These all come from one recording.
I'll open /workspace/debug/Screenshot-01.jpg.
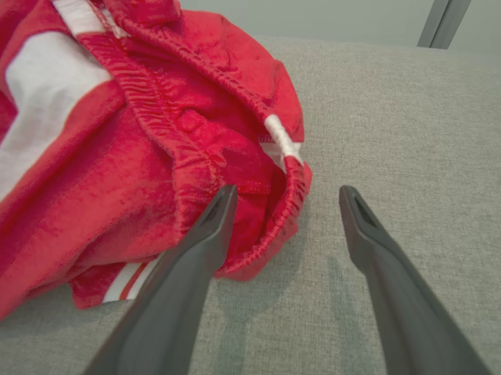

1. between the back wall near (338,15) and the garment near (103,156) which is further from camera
The back wall.
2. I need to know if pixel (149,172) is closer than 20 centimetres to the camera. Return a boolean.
True
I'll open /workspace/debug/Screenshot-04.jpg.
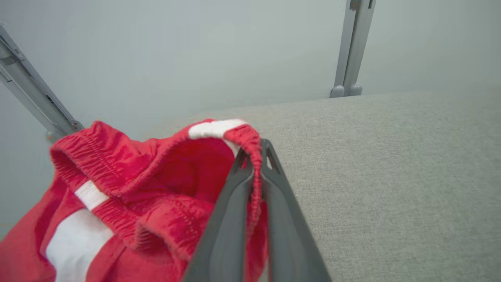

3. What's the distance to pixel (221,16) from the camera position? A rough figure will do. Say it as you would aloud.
Fifty-one centimetres.
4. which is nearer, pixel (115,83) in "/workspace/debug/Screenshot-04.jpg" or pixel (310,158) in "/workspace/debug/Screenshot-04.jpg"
Pixel (310,158) in "/workspace/debug/Screenshot-04.jpg".
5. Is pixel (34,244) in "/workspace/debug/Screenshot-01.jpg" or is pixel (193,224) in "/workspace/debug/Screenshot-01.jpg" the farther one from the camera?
Pixel (34,244) in "/workspace/debug/Screenshot-01.jpg".
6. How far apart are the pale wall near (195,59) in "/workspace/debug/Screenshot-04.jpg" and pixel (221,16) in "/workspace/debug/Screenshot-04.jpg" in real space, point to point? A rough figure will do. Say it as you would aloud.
Fourteen centimetres.
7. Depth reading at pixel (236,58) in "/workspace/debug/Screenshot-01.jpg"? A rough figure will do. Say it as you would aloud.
Fifteen centimetres.
